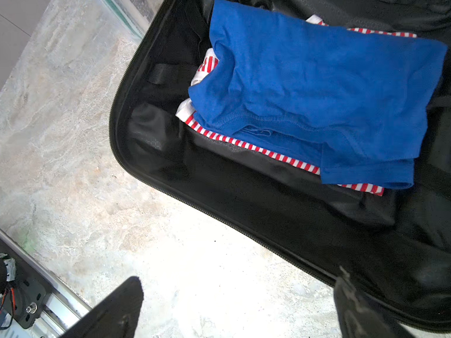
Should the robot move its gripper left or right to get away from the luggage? left
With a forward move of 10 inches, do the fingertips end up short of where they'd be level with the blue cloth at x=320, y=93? no
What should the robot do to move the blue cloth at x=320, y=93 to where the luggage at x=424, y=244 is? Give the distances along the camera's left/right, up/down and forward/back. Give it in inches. right 3.4, down 6.1, back 1.6
